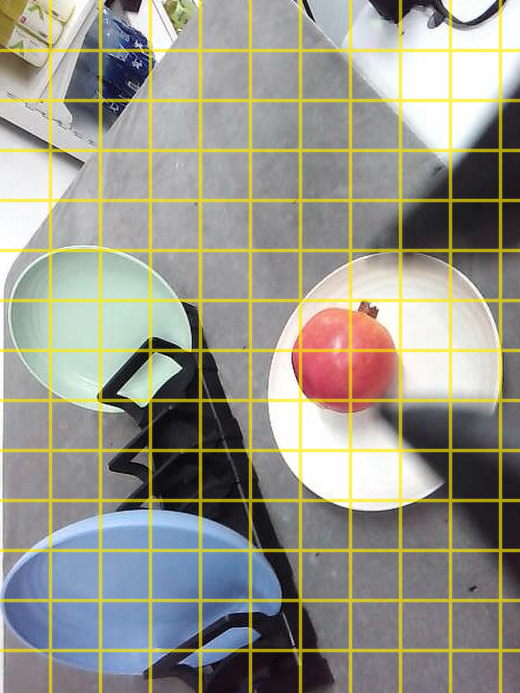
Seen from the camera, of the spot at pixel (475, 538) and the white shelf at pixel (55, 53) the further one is the white shelf at pixel (55, 53).
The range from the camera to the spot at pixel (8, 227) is 131.0 cm.
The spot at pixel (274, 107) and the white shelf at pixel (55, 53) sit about 127.8 cm from each other.
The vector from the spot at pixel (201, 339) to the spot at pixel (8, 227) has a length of 95.7 cm.
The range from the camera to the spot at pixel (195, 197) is 70.0 cm.
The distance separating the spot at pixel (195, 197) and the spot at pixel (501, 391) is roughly 48.4 cm.
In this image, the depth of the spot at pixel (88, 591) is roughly 41.4 cm.
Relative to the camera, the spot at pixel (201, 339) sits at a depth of 59.5 cm.
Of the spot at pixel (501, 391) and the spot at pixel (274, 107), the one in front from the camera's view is the spot at pixel (501, 391).
